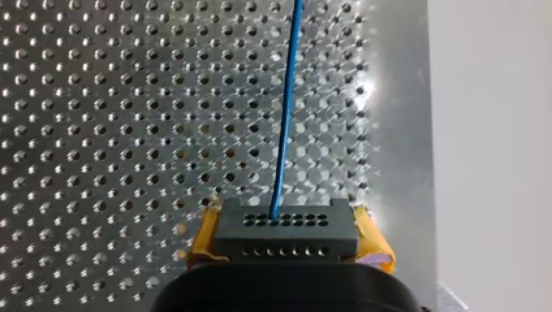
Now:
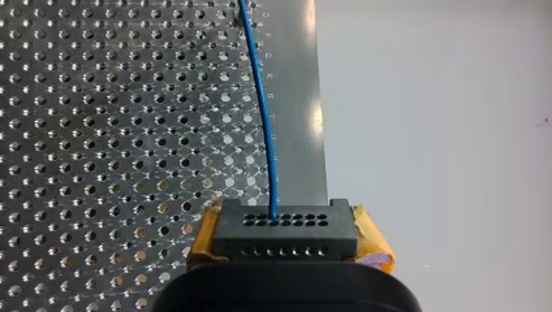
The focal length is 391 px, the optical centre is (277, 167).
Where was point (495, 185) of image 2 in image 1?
out of view
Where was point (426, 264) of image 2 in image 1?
[534, 230]
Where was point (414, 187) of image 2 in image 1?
[525, 144]
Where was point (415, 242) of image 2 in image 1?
[524, 205]
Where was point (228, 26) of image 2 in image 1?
out of view
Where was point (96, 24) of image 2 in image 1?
out of view
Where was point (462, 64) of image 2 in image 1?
out of view
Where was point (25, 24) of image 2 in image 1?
out of view
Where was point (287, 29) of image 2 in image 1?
out of view
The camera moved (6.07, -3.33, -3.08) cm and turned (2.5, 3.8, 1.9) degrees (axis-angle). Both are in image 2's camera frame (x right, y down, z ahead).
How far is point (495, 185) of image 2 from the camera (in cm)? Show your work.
In image 1: out of view, so can't triangulate
Depth ≈ 42.4 cm
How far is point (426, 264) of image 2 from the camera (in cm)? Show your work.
In image 1: (534, 230)
Lens distortion: small
With the camera's turn undone = (534, 230) rotated by (-2.5, -3.8, -1.9) degrees = (502, 237)
Parallax in x = 502 − 426 = 76 px
Pixels from centre = 502 − 277 = 225 px
Depth = (focal length × move right − pixels from centre × move ahead) ÷ parallax = (391 × 6.07 − 225 × (-3.08)) ÷ 76 = (2373.37 − (-693)) ÷ 76 = 3066.37 ÷ 76 = 40.3 cm
